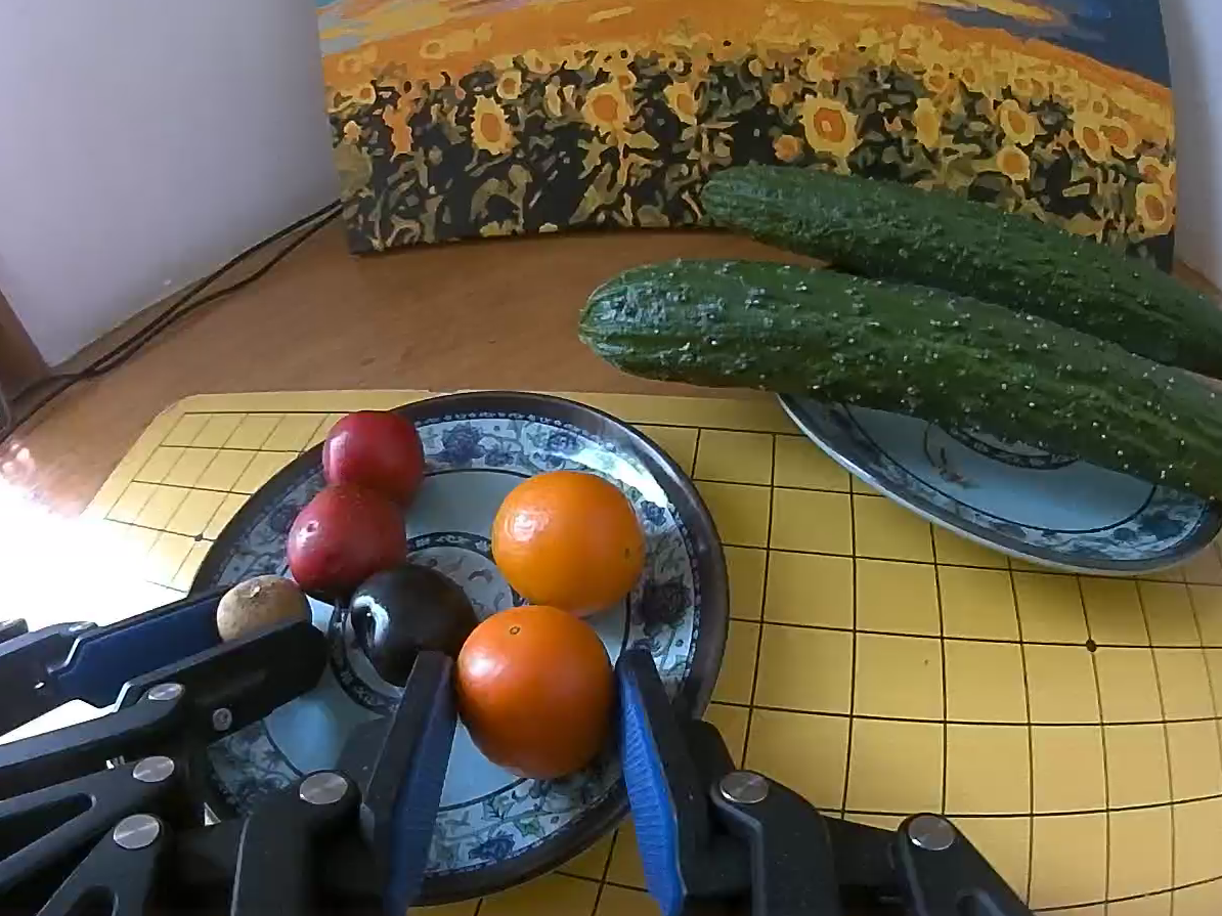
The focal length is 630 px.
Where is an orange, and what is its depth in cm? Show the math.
Location: (568, 542)
Edge pixels: (495, 521), (642, 559)
Span in pixels = √((642 - 495)² + (559 - 521)²) = 152 px
True span ≈ 3.4 cm
Distance = focal length · true span / span in pixels = 630 · 3.4 / 152 = 14.1 cm
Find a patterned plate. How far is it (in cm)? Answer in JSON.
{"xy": [506, 829], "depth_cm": 11.6}
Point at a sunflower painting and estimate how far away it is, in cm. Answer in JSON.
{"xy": [568, 20], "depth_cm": 24.6}
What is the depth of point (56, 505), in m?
0.255
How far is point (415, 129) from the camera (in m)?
0.298
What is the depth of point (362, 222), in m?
0.336
